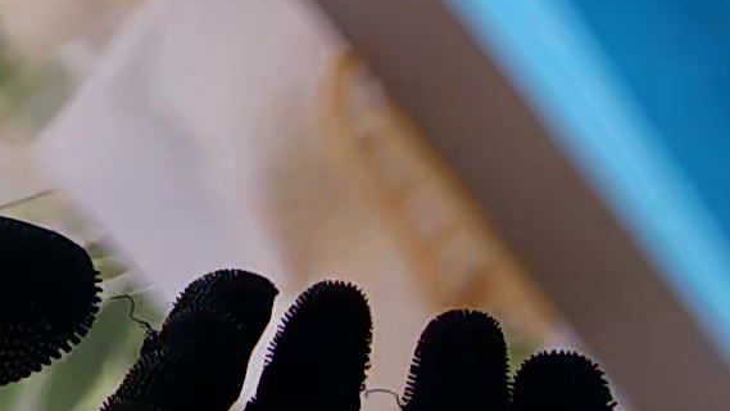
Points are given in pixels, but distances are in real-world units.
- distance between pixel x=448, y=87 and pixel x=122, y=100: 7 inches
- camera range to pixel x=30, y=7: 15 inches
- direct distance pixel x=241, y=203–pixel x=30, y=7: 7 inches
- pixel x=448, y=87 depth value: 16 inches
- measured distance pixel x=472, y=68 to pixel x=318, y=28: 5 inches
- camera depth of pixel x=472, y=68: 15 inches
